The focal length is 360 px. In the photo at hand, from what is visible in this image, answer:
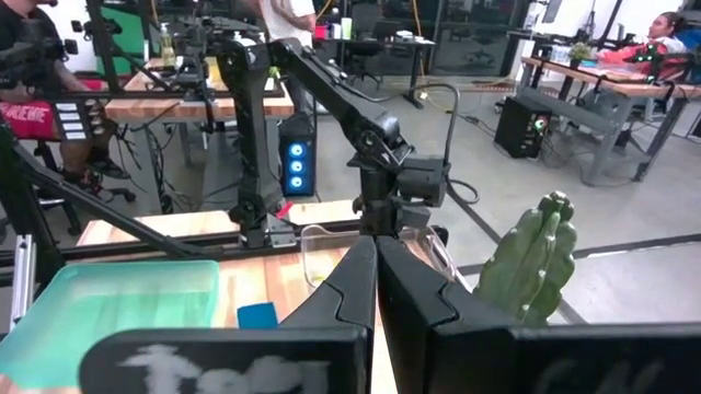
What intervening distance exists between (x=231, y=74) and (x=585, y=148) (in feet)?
11.859

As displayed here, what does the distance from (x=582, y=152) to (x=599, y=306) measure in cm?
196.8

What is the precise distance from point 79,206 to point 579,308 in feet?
6.948

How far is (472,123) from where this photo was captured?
4169 mm

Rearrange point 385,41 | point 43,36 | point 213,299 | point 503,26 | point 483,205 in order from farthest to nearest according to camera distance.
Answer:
point 503,26, point 385,41, point 483,205, point 43,36, point 213,299

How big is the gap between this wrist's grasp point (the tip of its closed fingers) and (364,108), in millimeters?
434

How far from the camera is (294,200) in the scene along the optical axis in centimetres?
235.3

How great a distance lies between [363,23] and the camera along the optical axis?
438.1 centimetres

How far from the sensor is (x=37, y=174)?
549 millimetres

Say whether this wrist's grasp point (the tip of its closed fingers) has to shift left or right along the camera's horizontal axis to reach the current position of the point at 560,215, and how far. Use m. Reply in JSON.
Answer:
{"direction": "right", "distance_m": 0.159}

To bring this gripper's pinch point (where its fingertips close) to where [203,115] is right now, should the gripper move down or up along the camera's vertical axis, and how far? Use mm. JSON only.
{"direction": "up", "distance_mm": 358}

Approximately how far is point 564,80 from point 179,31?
134.73 inches

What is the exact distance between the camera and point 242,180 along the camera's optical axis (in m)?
0.674

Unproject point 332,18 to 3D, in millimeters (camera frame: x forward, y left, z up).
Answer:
(4058, 180, 2004)

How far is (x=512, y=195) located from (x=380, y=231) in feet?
8.244

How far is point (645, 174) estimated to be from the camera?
3.174 m

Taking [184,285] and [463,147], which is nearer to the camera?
[184,285]

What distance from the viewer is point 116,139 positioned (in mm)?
1763

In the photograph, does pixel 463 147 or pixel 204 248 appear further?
pixel 463 147

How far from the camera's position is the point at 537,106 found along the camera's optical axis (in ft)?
10.694

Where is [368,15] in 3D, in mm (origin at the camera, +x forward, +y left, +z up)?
(4391, -252, 2196)

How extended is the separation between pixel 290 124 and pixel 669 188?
325.5cm

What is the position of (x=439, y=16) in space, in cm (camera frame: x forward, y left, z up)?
(486.3, -125.5, 242.1)

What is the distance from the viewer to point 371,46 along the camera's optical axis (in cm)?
440.3

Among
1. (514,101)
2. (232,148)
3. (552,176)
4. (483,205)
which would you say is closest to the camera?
(483,205)

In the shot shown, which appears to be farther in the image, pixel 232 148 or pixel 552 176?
pixel 552 176

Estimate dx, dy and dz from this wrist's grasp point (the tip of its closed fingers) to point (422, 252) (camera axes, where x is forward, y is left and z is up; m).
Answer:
(0.675, -0.152, -0.111)
